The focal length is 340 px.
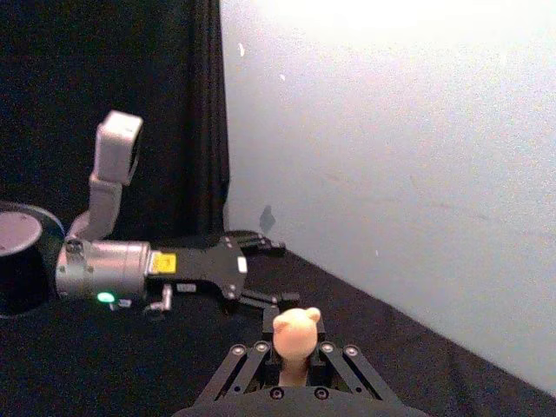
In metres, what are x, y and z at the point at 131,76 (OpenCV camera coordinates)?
(-0.370, -0.338, 0.870)

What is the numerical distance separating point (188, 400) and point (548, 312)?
0.397 metres

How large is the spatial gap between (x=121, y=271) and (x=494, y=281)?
16.67 inches

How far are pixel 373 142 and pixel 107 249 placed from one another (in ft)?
1.356

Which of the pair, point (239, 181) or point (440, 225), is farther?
point (239, 181)

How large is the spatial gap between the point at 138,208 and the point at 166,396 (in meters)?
0.690

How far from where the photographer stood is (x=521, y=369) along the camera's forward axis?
0.400 meters

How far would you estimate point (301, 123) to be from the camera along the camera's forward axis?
69.4 centimetres

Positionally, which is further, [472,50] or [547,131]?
[472,50]

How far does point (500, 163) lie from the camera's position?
395 millimetres

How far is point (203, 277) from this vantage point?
334mm

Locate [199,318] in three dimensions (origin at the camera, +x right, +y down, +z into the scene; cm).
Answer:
(-11.0, 15.7, 48.8)

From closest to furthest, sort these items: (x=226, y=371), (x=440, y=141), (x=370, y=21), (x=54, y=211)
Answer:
(x=226, y=371) → (x=440, y=141) → (x=370, y=21) → (x=54, y=211)

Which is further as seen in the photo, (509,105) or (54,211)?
(54,211)

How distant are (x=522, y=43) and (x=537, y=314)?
0.299 m

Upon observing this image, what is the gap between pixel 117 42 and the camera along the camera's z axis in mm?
838

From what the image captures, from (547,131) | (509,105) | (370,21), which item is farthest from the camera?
(370,21)

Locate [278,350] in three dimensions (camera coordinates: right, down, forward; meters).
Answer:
(0.001, 0.055, 0.133)

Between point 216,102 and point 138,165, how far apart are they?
0.898 feet

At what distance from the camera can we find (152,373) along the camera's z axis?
37.9cm

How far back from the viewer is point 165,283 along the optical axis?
0.327 m

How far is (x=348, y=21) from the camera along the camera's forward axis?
0.561m

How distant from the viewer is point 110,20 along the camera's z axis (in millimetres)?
820
